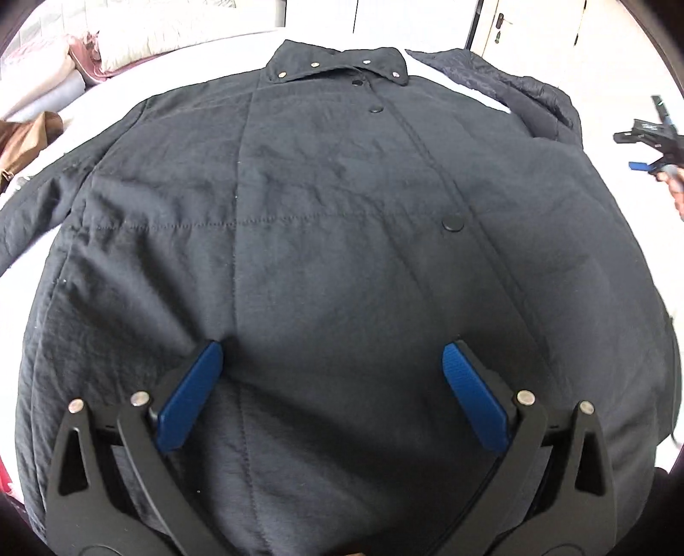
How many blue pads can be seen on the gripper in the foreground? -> Two
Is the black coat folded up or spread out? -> Spread out
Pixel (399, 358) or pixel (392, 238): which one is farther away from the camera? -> Pixel (392, 238)
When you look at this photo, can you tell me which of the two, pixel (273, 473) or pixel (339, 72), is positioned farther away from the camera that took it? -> Pixel (339, 72)
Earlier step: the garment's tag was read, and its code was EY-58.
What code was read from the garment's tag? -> EY-58
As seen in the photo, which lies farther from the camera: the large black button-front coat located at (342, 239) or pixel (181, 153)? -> Pixel (181, 153)
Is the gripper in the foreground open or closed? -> The gripper is open.
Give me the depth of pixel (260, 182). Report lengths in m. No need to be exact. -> 0.16 m
